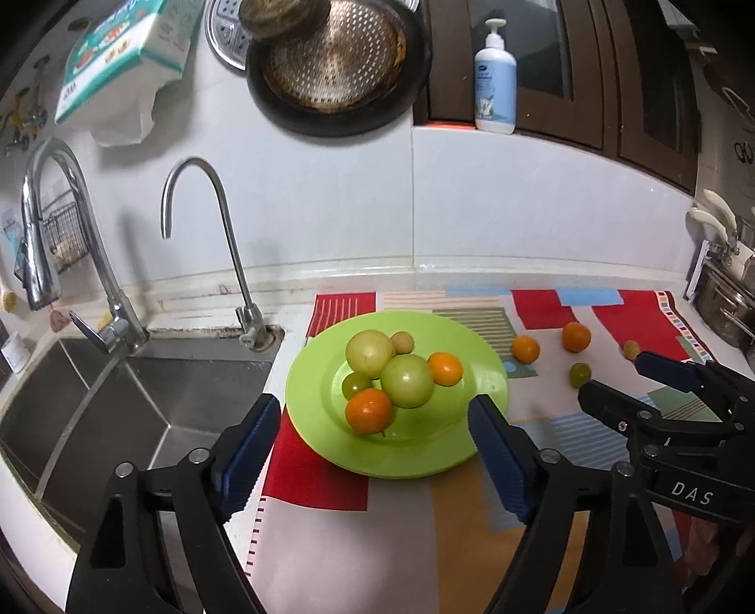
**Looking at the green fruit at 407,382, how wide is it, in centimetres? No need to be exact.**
5

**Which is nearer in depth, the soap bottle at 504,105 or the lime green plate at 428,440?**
lime green plate

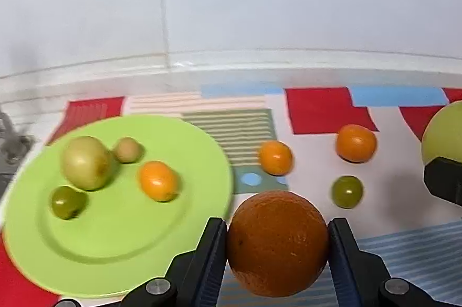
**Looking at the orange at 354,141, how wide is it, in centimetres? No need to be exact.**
4

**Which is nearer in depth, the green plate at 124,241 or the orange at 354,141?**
green plate

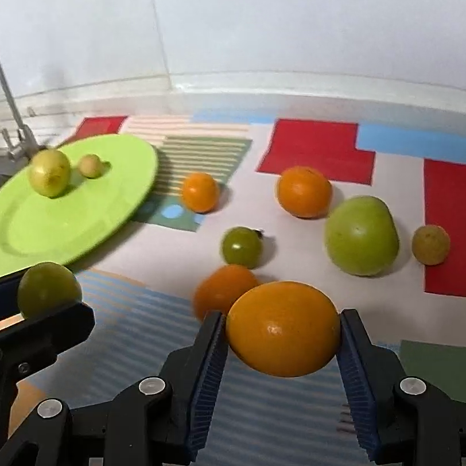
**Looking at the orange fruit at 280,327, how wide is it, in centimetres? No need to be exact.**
4

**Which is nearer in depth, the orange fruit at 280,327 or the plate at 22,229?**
orange fruit

